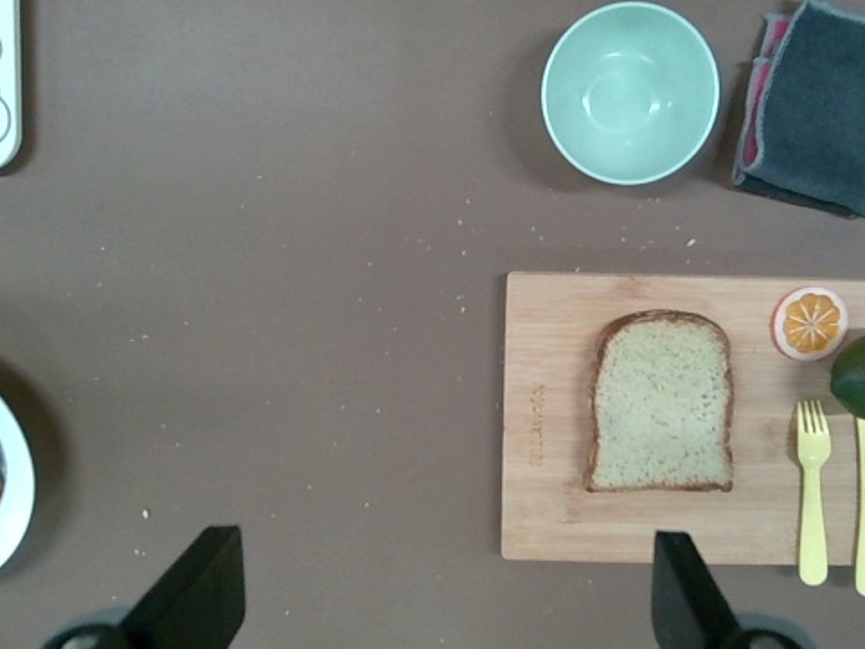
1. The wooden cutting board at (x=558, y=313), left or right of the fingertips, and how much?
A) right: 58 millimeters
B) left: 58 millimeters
A
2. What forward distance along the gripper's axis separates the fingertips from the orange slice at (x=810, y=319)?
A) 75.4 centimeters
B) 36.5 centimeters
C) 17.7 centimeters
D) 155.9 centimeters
B
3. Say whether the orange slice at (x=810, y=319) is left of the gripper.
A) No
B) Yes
A
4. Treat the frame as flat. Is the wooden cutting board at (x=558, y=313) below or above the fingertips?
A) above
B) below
A
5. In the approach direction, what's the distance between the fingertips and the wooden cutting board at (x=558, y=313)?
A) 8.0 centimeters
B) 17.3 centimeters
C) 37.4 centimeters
C
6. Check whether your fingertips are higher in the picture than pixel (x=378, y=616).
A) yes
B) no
A
